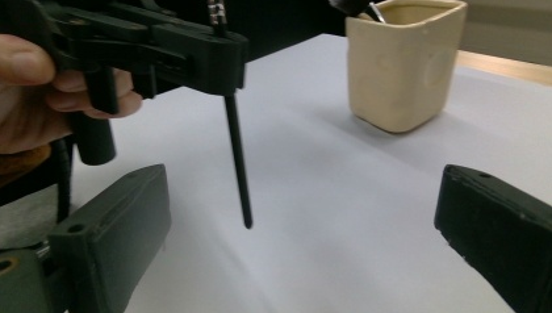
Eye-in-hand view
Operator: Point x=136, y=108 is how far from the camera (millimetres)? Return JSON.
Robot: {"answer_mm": 199}
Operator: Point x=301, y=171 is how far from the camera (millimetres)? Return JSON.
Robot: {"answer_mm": 274}
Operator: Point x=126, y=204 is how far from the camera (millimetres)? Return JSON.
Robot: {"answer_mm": 68}
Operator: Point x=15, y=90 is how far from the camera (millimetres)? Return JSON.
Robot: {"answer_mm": 168}
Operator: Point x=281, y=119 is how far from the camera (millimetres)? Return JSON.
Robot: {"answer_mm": 357}
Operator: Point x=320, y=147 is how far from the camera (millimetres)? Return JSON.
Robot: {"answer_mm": 298}
